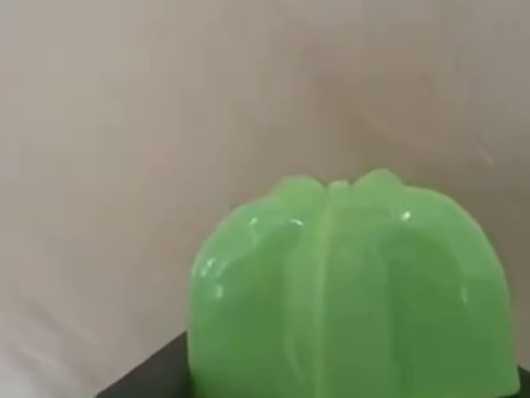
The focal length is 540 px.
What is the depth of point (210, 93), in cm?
11.6
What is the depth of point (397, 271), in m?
0.07
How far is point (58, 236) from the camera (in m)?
0.13
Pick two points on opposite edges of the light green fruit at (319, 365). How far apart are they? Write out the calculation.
Real size ≈ 4.9 cm
Edges: (190, 365), (515, 365)
Apparent size = 515 - 190 = 325 px
